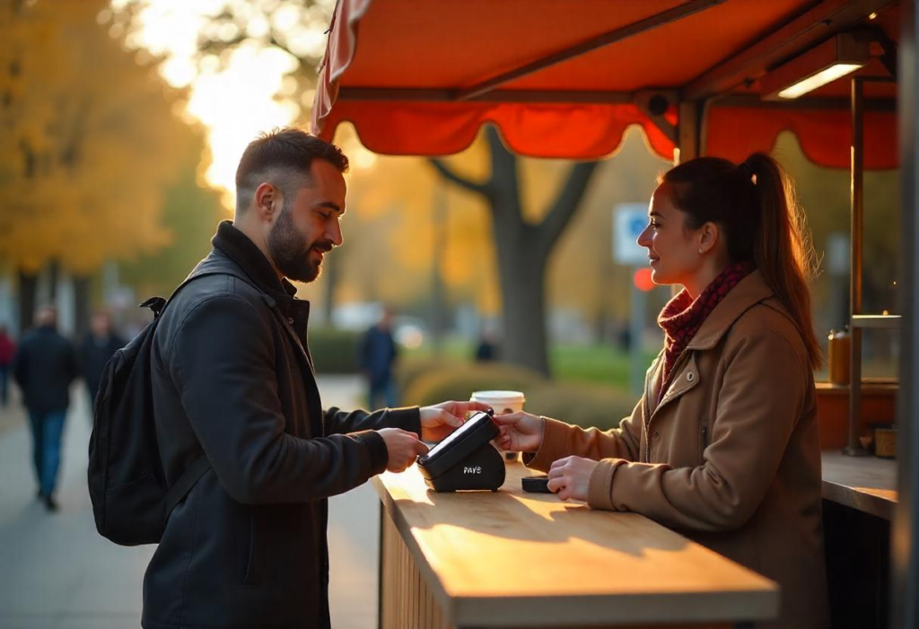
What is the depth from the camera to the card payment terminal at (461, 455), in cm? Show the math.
Opposite edges: (416, 463), (504, 463)
Physical size across the view: about 28.6 cm
Apparent size = 504 - 416 = 88 px
Focal length: about 1100 px
Distance = focal length * physical size / apparent size = 1100 * 28.6 / 88 = 357.5 cm
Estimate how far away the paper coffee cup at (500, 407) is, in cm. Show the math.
Opposite edges: (477, 391), (517, 461)
Physical size across the view: about 30.9 cm
Apparent size = sqrt((517 - 477)^2 + (461 - 391)^2) = 81 px
Distance = focal length * physical size / apparent size = 1100 * 30.9 / 81 = 419.6 cm
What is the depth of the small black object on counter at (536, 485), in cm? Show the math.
Opposite edges: (521, 485), (548, 483)
Physical size across the view: about 8.9 cm
Apparent size = sqrt((548 - 521)^2 + (485 - 483)^2) = 27 px
Distance = focal length * physical size / apparent size = 1100 * 8.9 / 27 = 362.6 cm
